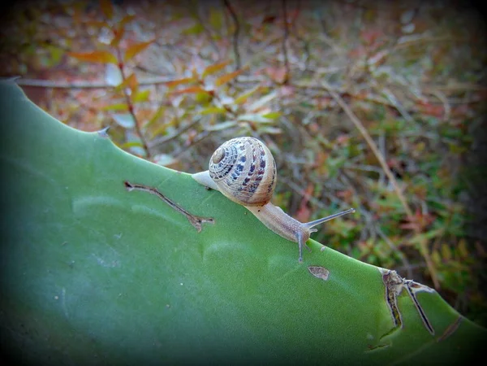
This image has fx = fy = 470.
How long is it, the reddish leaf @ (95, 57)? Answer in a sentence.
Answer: Based on the photo, the length of the reddish leaf @ (95, 57) is estimated at 4.7 cm.
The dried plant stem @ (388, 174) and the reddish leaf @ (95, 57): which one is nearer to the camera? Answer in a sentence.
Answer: Of the dried plant stem @ (388, 174) and the reddish leaf @ (95, 57), the one in front from the camera's view is the reddish leaf.
